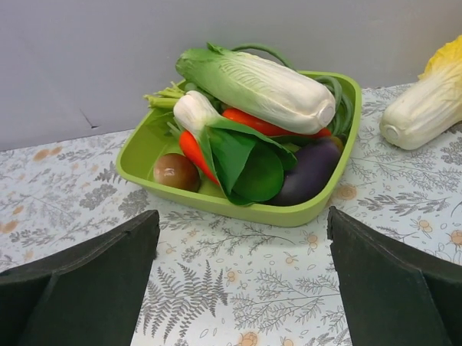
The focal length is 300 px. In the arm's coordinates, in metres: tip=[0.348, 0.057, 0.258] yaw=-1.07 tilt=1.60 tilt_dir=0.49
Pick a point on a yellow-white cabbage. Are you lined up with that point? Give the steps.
Yellow-white cabbage: pixel (444, 90)
Where the gripper would land, going straight down: (301, 340)
Error right in the picture ≈ 0.239 m
Error up in the picture ≈ 0.274 m
Picture right, in the arm's axes = (cos(yaw), sin(yaw)) = (cos(-1.07), sin(-1.07)) = (0.480, -0.877)
Picture up, in the arm's axes = (-sin(yaw), cos(yaw)) = (0.877, 0.480)
Move = error right * picture right + error up * picture up = 0.239 * (0.480, -0.877) + 0.274 * (0.877, 0.480) = (0.355, -0.078) m
New position = tip + move = (0.348, 0.057) + (0.355, -0.078) = (0.703, -0.021) m
Distance to move = sqrt(0.355^2 + (-0.078)^2) = 0.363 m
Lined up (within 0.02 m)? 0.363 >= 0.02, so no
